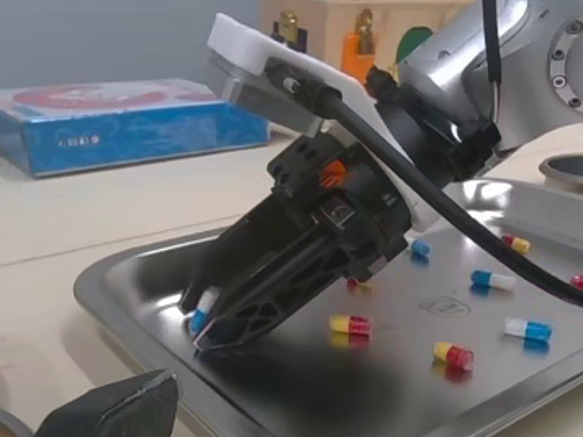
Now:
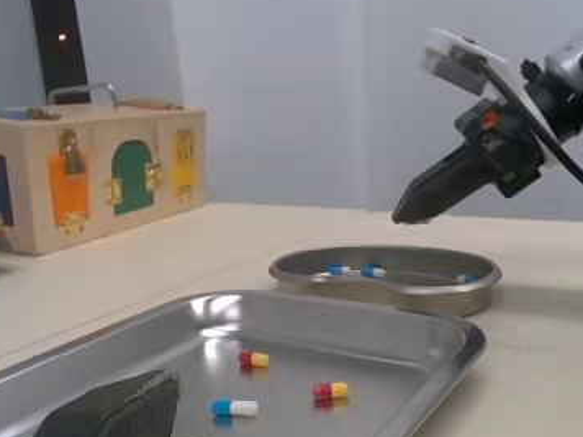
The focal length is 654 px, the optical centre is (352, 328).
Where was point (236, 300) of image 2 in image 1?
[507, 189]
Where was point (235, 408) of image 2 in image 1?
[493, 280]
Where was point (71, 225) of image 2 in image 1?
hidden
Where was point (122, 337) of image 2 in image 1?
hidden
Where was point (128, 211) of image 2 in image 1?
hidden
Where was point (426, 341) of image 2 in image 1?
out of view
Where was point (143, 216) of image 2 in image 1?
hidden
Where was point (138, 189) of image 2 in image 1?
hidden
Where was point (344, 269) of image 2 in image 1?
out of view
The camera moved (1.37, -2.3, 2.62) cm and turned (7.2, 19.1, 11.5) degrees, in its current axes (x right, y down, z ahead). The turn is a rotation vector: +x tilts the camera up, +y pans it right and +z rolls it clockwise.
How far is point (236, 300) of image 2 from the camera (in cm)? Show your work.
In image 1: (507, 189)
Lens distortion: small
Corrected for the turn = (507, 189) rotated by (-7.2, -19.1, -11.5) degrees = (265, 269)
Parallax in y = 269 - 300 = -31 px
Pixels from centre = 269 - 328 = -59 px
Depth = (focal length · move down - pixels from centre · move ahead) / parallax = (654 · (-2.3) - (-59) · 2.62) / (-31) = (-1504.2 - (-154.58)) / (-31) = -1349.62 / (-31) = 43.5 cm
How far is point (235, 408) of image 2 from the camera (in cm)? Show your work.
In image 1: (493, 280)
Lens distortion: small
Corrected for the turn = (493, 280) rotated by (-7.2, -19.1, -11.5) degrees = (270, 358)
Parallax in y = 358 - 408 = -50 px
Pixels from centre = 358 - 328 = 30 px
Depth = (focal length · move down - pixels from centre · move ahead) / parallax = (654 · (-2.3) - 30 · 2.62) / (-50) = (-1504.2 - 78.6) / (-50) = -1582.8 / (-50) = 31.7 cm
